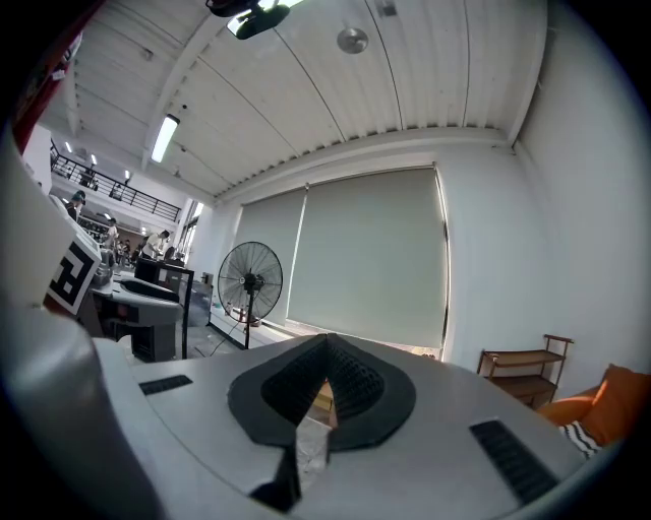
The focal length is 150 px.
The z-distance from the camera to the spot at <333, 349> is 0.1 meters.
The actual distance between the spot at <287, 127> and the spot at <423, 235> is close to 2.0 meters.
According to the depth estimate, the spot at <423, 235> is 1.4 meters from the camera.
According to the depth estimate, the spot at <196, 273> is 3.1 meters from the camera.
